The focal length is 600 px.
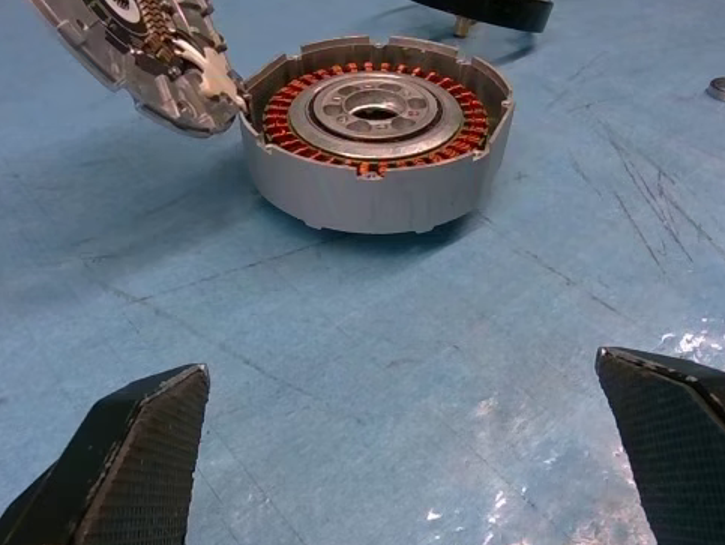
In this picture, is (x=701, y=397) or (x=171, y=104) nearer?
(x=701, y=397)

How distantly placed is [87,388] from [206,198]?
0.281 ft

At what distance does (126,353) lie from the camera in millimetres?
165

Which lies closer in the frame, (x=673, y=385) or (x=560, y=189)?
(x=673, y=385)

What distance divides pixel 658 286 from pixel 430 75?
4.42 inches

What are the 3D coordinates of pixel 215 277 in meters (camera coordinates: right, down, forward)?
(-0.047, 0.002, 0.188)

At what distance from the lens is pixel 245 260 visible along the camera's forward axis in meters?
0.194

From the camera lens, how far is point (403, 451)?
14.6 centimetres

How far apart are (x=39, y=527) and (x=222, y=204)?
0.163 meters

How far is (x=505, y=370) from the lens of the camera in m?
0.165

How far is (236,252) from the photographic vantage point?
0.196m

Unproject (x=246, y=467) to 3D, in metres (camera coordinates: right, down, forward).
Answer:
(-0.028, 0.048, 0.141)

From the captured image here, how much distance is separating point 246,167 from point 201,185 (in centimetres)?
2.0

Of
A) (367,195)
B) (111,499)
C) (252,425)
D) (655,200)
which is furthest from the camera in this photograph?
(655,200)

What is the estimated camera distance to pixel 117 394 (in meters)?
0.084

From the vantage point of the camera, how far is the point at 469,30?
0.336 m

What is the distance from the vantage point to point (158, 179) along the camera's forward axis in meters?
0.224

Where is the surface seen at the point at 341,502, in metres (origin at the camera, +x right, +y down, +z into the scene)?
(-0.005, 0.054, 0.136)

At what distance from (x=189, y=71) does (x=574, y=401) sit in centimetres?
15.5

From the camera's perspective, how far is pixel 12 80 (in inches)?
10.93

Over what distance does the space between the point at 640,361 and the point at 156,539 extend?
0.078 m

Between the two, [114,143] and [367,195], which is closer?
[367,195]

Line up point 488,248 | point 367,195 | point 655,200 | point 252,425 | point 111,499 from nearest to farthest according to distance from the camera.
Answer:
point 111,499 < point 252,425 < point 367,195 < point 488,248 < point 655,200
